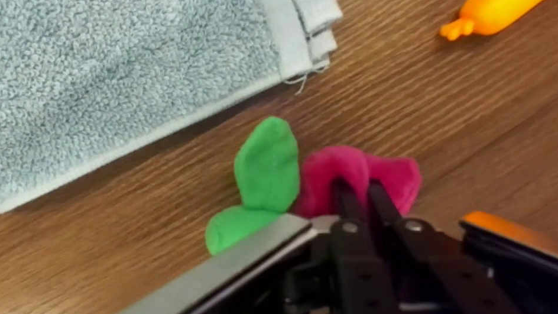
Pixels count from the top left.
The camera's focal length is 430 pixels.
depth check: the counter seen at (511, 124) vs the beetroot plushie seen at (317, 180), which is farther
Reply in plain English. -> Checking the counter seen at (511, 124) against the beetroot plushie seen at (317, 180), the farther from the camera turns out to be the counter.
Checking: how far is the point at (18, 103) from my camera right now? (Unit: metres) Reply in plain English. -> The camera sees the point at (18, 103) at a depth of 0.175 m.
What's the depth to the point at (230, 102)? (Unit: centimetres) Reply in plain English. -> Seen from the camera, the point at (230, 102) lies at a depth of 18.2 cm.
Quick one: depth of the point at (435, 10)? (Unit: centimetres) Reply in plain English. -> The point at (435, 10) lies at roughly 20.0 cm from the camera.
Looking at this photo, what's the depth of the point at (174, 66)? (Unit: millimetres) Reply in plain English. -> Looking through the camera, the point at (174, 66) is about 178 mm away.
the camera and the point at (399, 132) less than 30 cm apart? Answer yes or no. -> Yes
